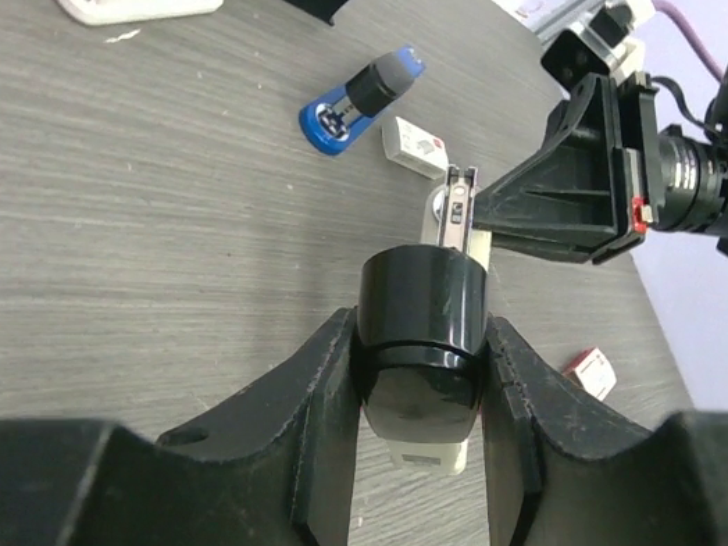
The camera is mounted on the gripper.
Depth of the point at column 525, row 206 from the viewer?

Roughly 31.1 cm.

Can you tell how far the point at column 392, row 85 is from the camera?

Roughly 36.4 cm.

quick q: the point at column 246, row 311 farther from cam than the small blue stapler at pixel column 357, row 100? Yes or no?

No.

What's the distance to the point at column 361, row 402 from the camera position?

Roughly 13.1 cm.

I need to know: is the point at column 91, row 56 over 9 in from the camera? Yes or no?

Yes.

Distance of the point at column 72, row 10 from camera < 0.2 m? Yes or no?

No.

